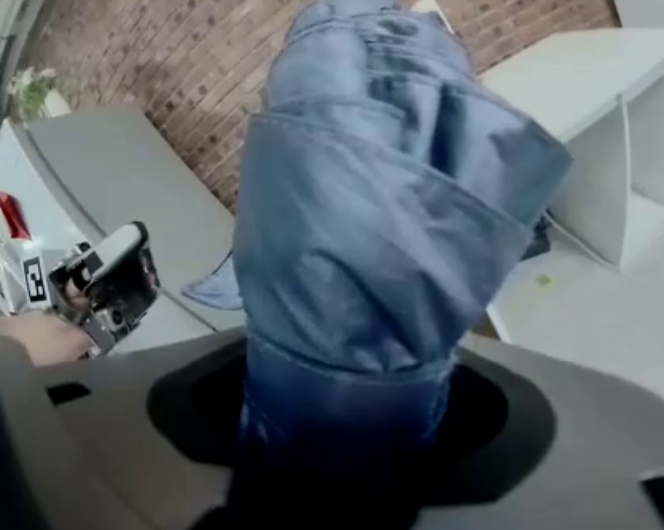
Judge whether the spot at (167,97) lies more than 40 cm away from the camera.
yep
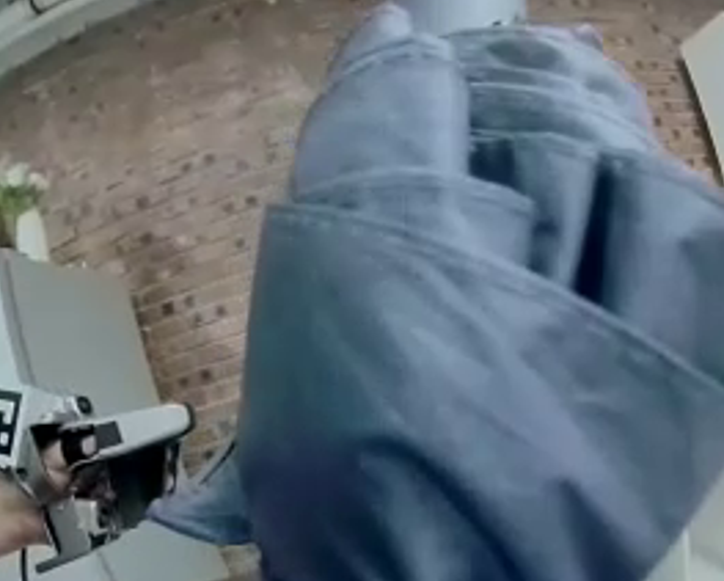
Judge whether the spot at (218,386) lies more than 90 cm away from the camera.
yep
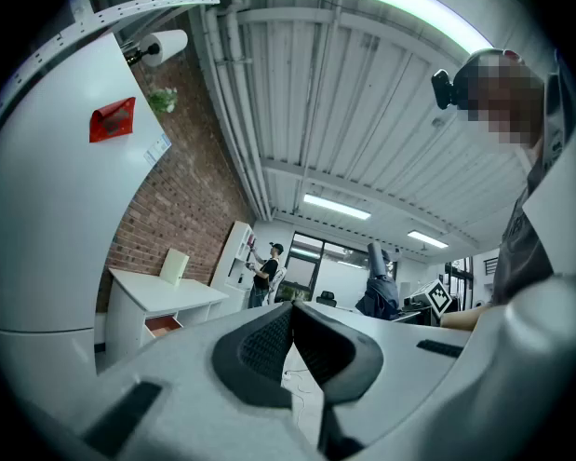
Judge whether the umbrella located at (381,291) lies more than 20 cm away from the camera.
yep
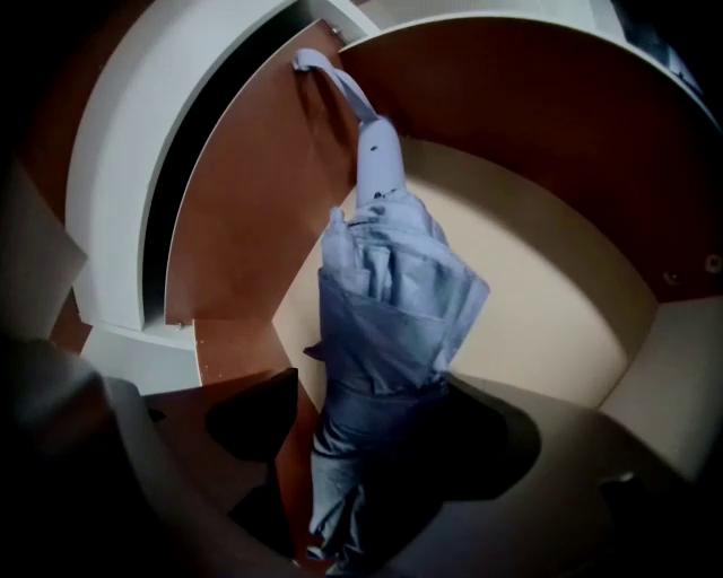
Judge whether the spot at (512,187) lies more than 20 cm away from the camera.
nope
